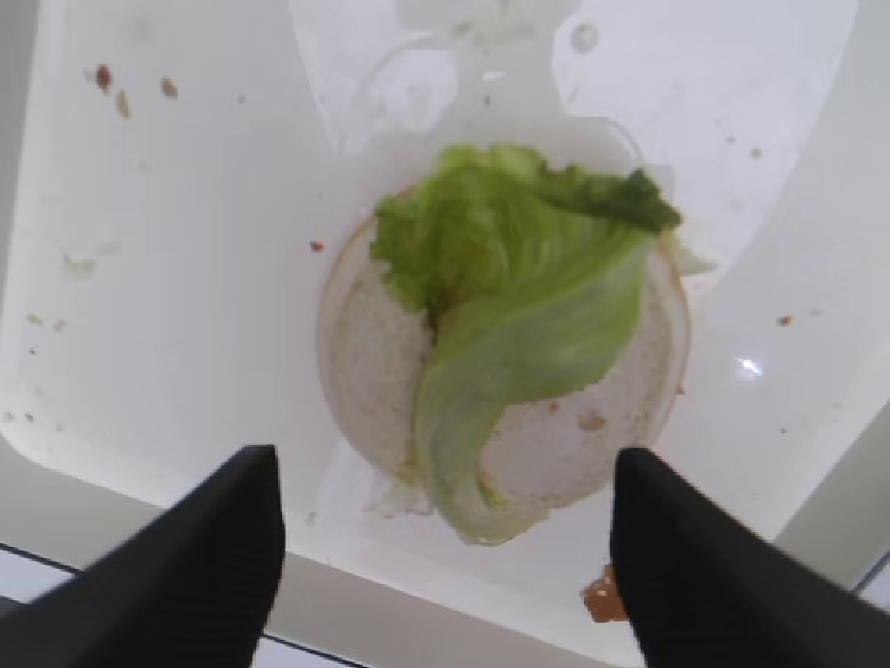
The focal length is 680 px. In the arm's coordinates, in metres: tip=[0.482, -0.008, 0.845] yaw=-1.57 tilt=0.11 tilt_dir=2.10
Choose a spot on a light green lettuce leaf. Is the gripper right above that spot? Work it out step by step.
Light green lettuce leaf: pixel (516, 326)
Spot straight below the gripper: (465, 376)
Offset right in the picture ≈ 0.011 m
Offset up in the picture ≈ 0.014 m
Picture right, in the arm's axes = (cos(yaw), sin(yaw)) = (cos(-1.57), sin(-1.57)) = (0.001, -1.000)
Picture up, in the arm's axes = (-sin(yaw), cos(yaw)) = (1.000, 0.001)
Move = offset right × picture right + offset up × picture up = 0.011 × (0.001, -1.000) + 0.014 × (1.000, 0.001) = (0.014, -0.011) m
New position = tip + move = (0.482, -0.008) + (0.014, -0.011) = (0.496, -0.019) m
Distance to move = √(0.014² + (-0.011)²) = 0.018 m
Lined up (within 0.02 m)? 0.018 < 0.02, so yes
